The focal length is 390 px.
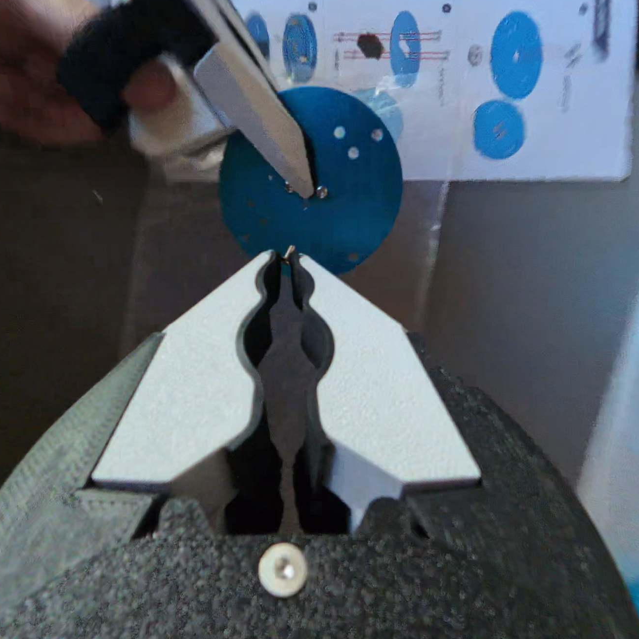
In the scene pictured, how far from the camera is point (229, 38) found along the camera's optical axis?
0.435ft

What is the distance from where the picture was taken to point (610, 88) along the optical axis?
0.820 ft

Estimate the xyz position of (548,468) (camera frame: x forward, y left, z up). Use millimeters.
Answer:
(70, -37, -24)

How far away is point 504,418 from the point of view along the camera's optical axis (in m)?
0.078

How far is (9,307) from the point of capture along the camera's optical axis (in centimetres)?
21.0

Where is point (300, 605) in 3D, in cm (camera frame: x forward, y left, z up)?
(4.8, 0.3, -3.3)

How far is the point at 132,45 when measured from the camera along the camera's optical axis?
124 mm

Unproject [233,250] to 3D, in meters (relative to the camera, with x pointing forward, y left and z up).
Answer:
(0.227, 0.052, 0.042)

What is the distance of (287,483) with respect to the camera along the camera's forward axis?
0.808 ft

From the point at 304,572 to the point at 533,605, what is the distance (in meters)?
0.027

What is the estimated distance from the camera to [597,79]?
24.8cm

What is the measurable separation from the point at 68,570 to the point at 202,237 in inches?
7.61

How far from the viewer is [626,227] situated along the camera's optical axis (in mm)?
262

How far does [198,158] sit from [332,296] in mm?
158

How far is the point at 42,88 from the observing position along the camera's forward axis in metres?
0.154
